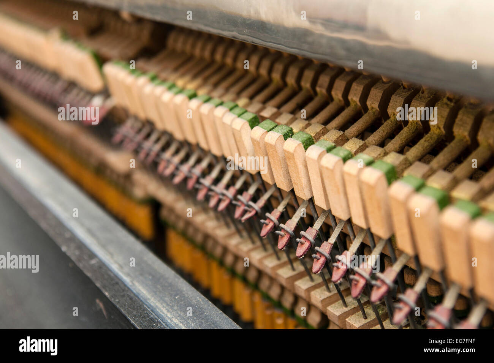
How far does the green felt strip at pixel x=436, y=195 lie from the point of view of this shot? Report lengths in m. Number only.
0.246
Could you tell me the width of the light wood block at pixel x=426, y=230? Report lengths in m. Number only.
0.008
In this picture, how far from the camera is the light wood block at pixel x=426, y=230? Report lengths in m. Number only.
0.246
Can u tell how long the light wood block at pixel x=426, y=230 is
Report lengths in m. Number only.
0.026
